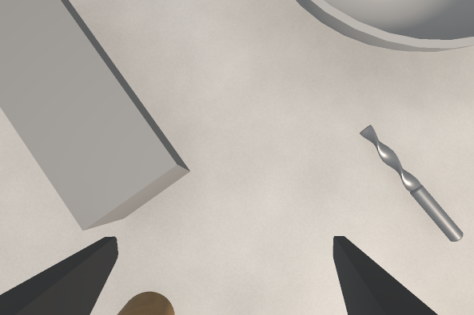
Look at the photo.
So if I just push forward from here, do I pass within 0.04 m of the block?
No.

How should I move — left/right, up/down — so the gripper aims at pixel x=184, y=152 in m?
0.022 m to the left and 0.011 m up should do it.

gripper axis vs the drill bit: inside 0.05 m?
No.

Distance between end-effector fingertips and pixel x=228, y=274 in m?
The fingertips are 0.051 m from pixel x=228, y=274.

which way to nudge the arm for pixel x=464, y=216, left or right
Right, no doubt.

